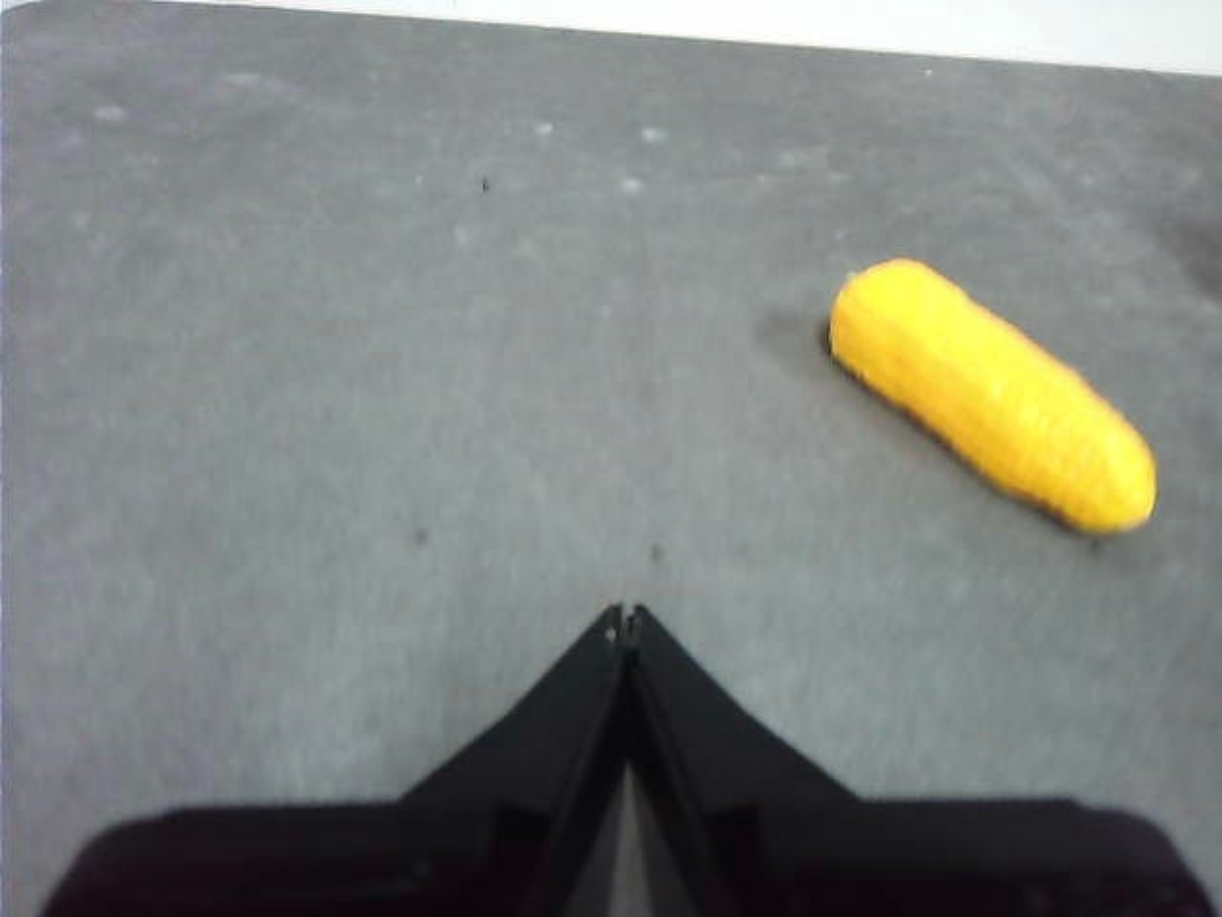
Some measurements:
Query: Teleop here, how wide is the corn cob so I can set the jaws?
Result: 4.6 centimetres
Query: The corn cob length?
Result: 13.5 centimetres
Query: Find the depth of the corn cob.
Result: 29.3 centimetres
